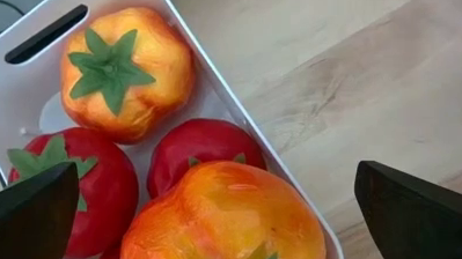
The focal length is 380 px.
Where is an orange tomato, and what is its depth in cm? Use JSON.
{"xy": [232, 214], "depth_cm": 13.0}
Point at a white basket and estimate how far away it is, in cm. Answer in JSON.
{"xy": [0, 100], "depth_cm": 23.1}
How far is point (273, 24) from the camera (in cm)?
25.2
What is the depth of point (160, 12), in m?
0.210
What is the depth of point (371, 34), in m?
0.238
